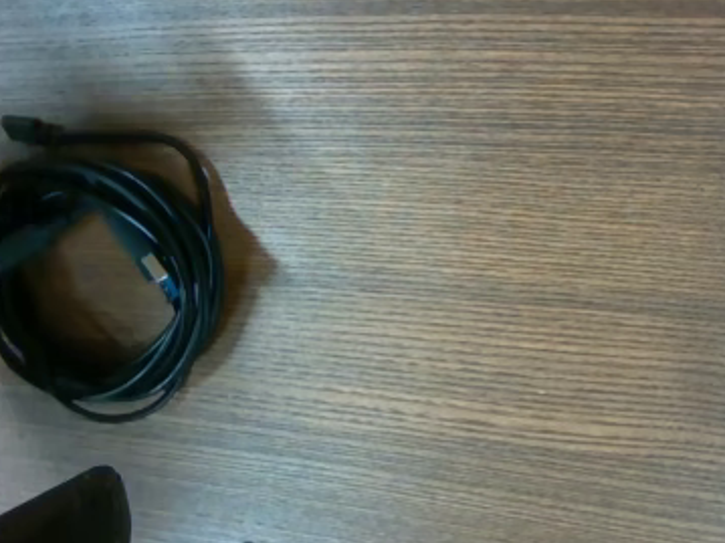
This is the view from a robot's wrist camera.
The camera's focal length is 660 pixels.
> what's the side-to-side gap from the fingers to the coil located at [101, 295]
[inches] Round it.
6 inches left
> Robot self-check: advance 10 inches in gripper direction; still short of the coil located at [101, 295]? Write 1 for yes and 0 for no.
0
